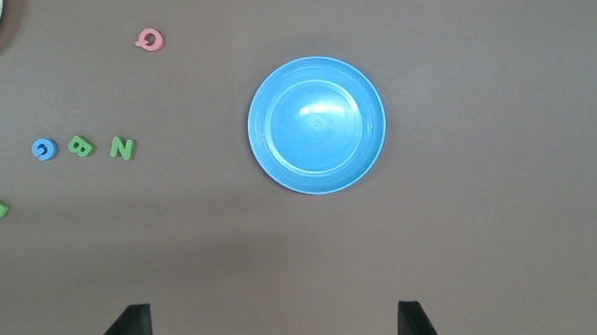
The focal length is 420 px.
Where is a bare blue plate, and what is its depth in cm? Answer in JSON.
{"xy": [318, 124], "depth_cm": 62.0}
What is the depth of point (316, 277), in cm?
63.5
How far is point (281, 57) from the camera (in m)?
0.62
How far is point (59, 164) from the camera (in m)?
0.62
